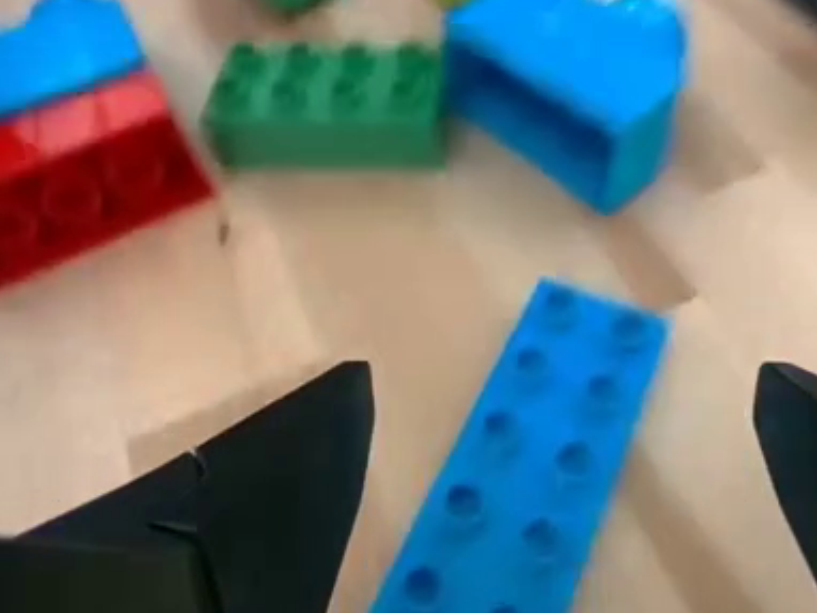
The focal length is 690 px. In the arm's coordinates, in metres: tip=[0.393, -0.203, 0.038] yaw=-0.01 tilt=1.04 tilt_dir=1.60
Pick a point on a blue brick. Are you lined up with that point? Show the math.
Blue brick: at (478, 590)
Spot straight below the gripper: (571, 481)
Offset right in the picture ≈ -0.018 m
Offset up in the picture ≈ -0.020 m
Picture right, in the arm's axes = (cos(yaw), sin(yaw)) = (cos(-0.01), sin(-0.01)) = (1.000, -0.010)
Picture up, in the arm's axes = (-sin(yaw), cos(yaw)) = (0.010, 1.000)
Move = offset right × picture right + offset up × picture up = -0.018 × (1.000, -0.010) + (-0.020) × (0.010, 1.000) = (-0.018, -0.020) m
Target = tip + move = (0.393, -0.203) + (-0.018, -0.020) = (0.375, -0.223) m
Distance to move = √((-0.018)² + (-0.020)²) = 0.027 m
Lined up (within 0.02 m)? 0.027 ≥ 0.02, so no
